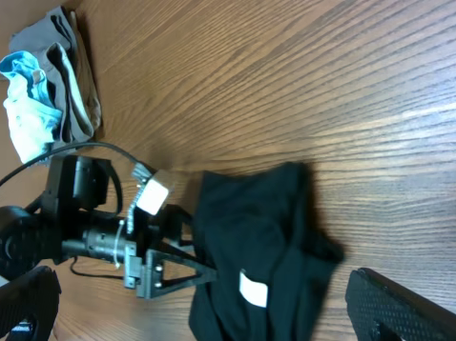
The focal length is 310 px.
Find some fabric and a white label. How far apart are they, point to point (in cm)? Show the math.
Fabric: at (259, 238), depth ~ 34.0 cm
White label: at (253, 290), depth ~ 34.6 cm
Gap in the image plane ~ 6.0 cm
Depth gap = 34.6 - 34.0 = 0.6 cm
Total distance = sqrt(gap in the image plane**2 + depth gap**2) = sqrt(6.0**2 + 0.6**2) = 6.0 cm
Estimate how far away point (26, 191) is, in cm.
93.4
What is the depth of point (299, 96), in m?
0.320
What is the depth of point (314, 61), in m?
0.305
